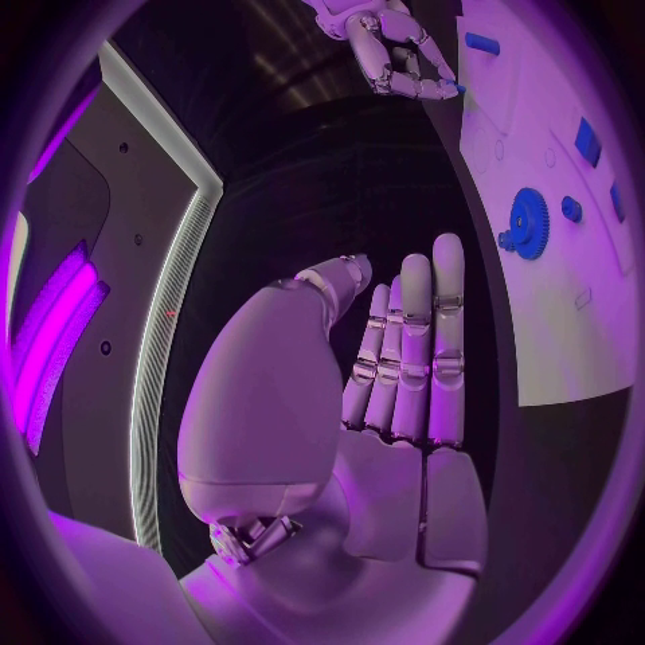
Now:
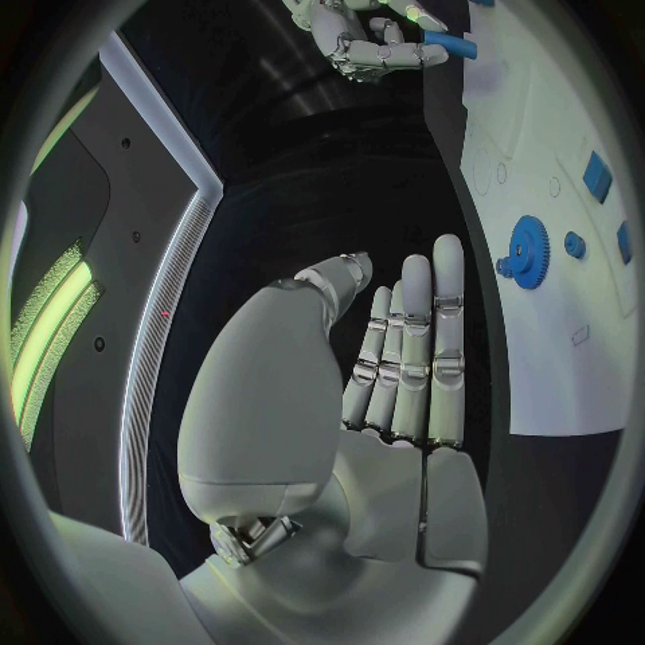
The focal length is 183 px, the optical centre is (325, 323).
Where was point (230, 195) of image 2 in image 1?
[230, 192]
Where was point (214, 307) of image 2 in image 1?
[219, 303]
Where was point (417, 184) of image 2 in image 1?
[417, 170]
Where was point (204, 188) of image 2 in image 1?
[204, 187]
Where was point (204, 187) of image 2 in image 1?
[204, 186]
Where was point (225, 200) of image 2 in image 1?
[225, 198]
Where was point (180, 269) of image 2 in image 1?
[183, 268]
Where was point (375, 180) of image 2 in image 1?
[375, 168]
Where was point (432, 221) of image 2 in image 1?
[433, 205]
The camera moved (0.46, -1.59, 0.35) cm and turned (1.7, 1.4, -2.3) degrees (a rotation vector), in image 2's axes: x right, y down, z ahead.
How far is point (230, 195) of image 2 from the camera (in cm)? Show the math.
Same point in image 1: (230, 192)
Lens distortion: too large to triangulate
Depth ≈ 133.5 cm
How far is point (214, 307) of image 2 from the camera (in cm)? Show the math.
Same point in image 1: (219, 303)
Lens distortion: too large to triangulate
Depth ≈ 101.1 cm
